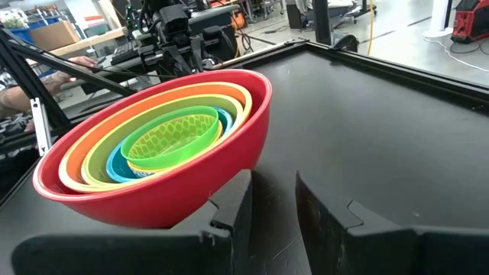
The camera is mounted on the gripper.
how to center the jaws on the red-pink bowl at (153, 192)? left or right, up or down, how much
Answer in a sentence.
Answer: Lining up the fingers on the red-pink bowl at (153, 192) means moving them 0.081 metres to the left and 0.050 metres down.
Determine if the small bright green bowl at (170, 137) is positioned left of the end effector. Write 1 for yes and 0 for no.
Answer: 1
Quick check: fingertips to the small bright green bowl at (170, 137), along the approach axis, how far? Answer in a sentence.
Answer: The fingertips would draw even with the small bright green bowl at (170, 137) after a forward move of 0.236 metres.
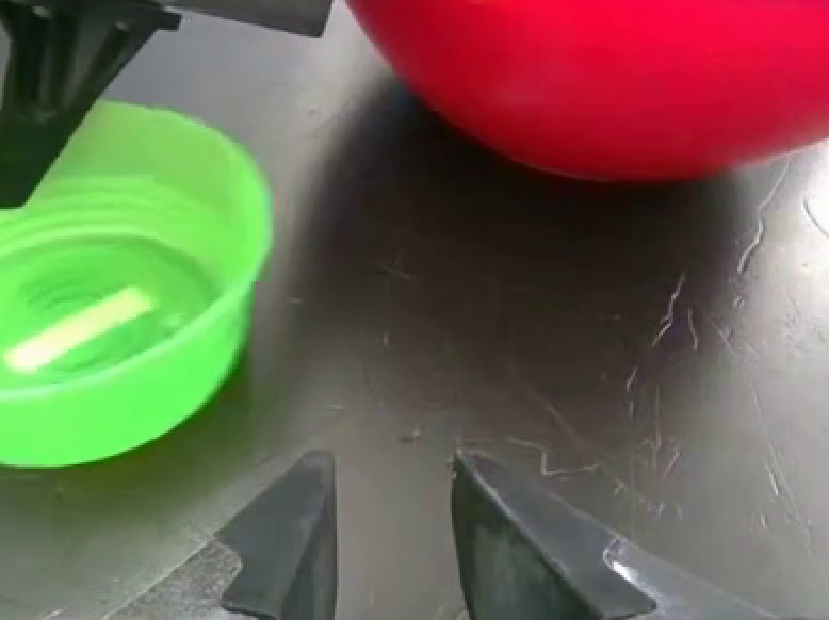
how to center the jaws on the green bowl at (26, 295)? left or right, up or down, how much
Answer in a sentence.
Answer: Lining up the fingers on the green bowl at (26, 295) means moving them 0.103 metres to the left and 0.004 metres up.
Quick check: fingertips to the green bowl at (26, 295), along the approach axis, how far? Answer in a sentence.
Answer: The fingertips would draw even with the green bowl at (26, 295) after a forward move of 0.107 metres.
